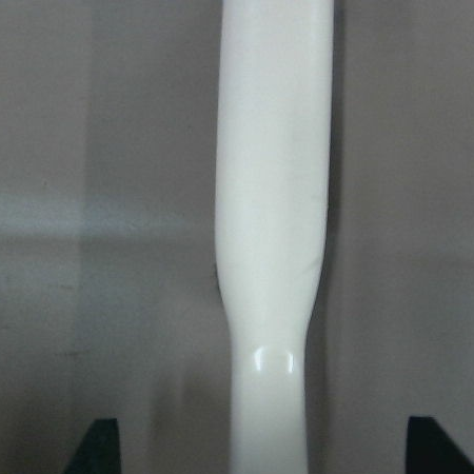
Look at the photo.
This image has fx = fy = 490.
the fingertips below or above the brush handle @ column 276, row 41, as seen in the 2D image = Below.
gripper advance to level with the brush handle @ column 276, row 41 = 0.018 metres.
